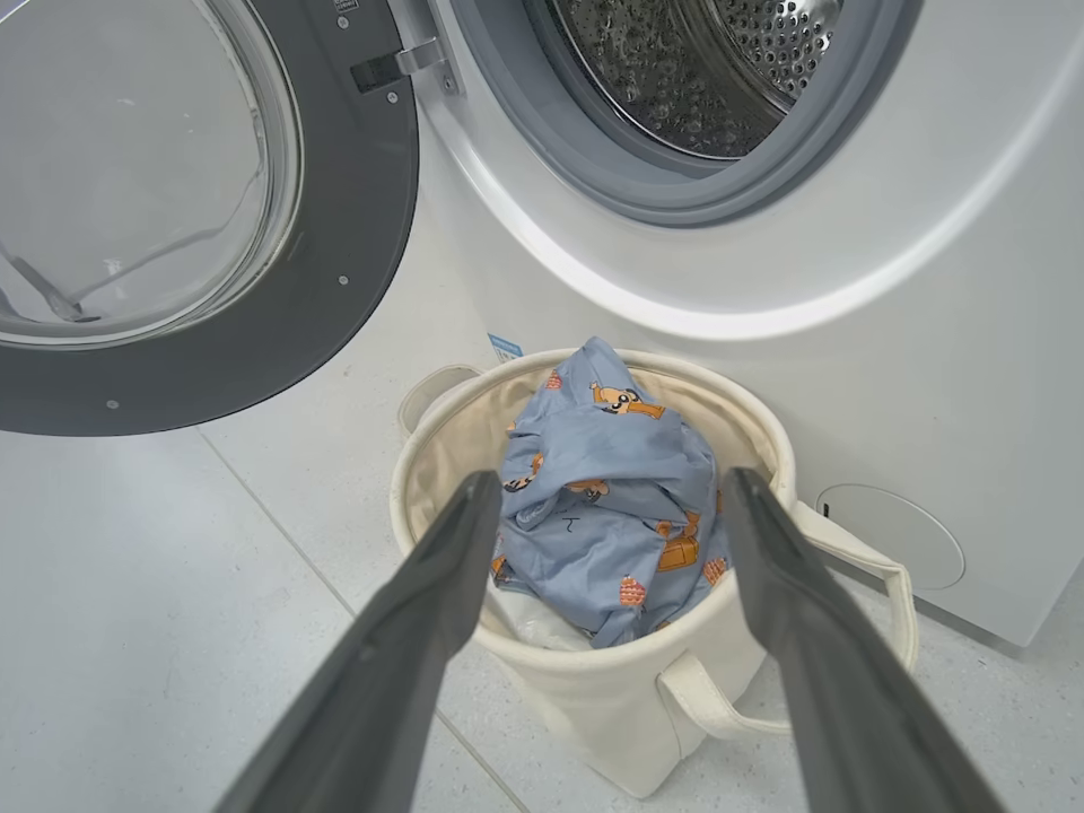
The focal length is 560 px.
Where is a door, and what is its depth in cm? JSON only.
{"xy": [120, 191], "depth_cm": 36.9}
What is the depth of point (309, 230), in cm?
45.8
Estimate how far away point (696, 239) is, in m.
0.404
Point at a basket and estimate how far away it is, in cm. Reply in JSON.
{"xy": [615, 699], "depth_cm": 29.4}
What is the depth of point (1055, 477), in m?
0.301
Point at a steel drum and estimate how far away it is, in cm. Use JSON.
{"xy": [716, 67], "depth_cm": 62.3}
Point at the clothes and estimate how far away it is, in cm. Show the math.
Location: (605, 496)
Edge pixels: (524, 593), (687, 422)
Size in pixels = sqrt((687 - 524)**2 + (593 - 422)**2) = 236 px
Actual size ~ 17.4 cm
Distance from the camera = focal length * actual size / size in pixels = 560 * 17.4 / 236 = 41.3 cm
